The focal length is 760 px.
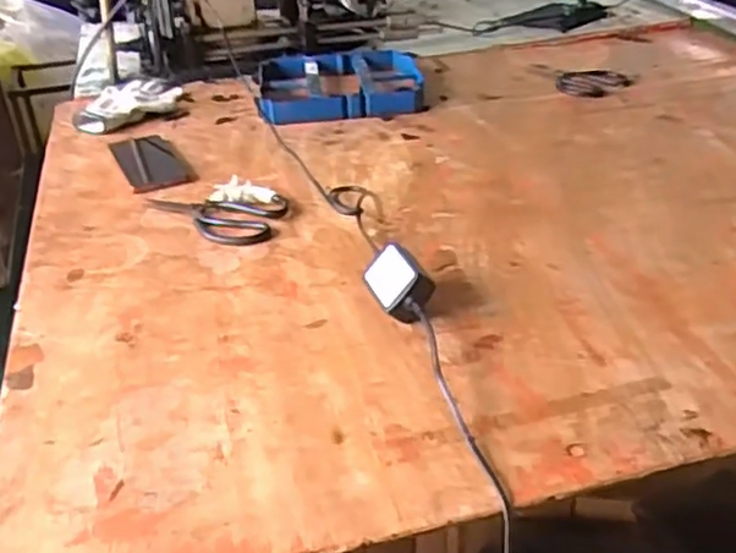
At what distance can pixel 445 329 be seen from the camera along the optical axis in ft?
2.27

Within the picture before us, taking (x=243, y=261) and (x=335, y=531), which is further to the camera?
(x=243, y=261)

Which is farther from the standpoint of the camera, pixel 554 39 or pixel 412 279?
pixel 554 39

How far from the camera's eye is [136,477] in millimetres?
559

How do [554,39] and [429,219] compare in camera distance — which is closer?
[429,219]

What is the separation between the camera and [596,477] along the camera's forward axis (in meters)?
0.54

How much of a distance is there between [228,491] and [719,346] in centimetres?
42.9

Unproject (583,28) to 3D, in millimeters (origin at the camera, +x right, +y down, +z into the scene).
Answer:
(445, -511, 1570)

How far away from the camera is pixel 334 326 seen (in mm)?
705

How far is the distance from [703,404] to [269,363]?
1.161 ft

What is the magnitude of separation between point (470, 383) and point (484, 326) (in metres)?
0.09

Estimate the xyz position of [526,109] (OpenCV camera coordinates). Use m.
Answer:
(0.238, -0.251, 1.145)

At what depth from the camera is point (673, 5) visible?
1.62 metres

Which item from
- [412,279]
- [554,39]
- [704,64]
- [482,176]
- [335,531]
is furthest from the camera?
[554,39]

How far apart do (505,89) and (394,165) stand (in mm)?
331

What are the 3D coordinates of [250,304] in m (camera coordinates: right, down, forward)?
(-0.115, 0.027, 0.743)

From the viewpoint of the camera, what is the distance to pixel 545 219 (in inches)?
33.88

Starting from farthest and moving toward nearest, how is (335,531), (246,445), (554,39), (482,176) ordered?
1. (554,39)
2. (482,176)
3. (246,445)
4. (335,531)

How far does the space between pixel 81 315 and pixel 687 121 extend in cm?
85.6

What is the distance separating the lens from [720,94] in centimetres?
118.2

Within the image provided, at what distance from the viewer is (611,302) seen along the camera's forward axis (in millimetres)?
713

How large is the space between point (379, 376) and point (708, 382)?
0.27 meters

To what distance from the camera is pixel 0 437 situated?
0.60 meters
